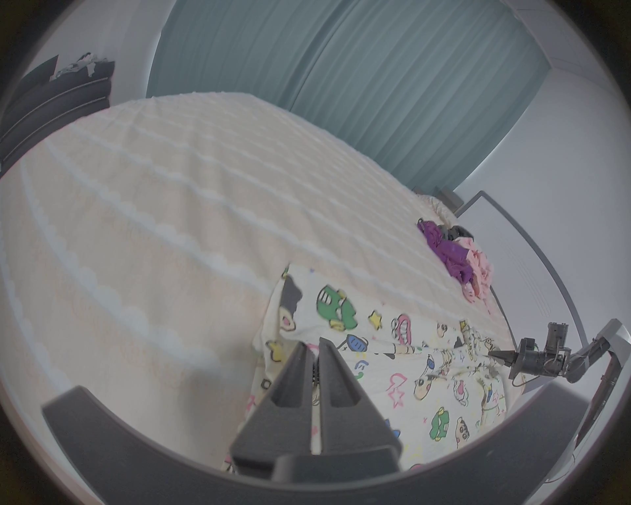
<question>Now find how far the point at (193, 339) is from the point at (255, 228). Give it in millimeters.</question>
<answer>I'd say 129mm.</answer>
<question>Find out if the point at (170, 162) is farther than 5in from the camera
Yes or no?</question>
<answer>yes</answer>
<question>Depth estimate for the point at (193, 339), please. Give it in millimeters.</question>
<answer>Looks like 97mm.</answer>
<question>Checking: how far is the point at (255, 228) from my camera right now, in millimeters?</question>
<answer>I'd say 190mm.</answer>
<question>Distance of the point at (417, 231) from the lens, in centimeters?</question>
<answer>About 54.0cm from the camera.</answer>
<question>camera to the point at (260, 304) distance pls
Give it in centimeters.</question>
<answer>I'd estimate 14.0cm.</answer>
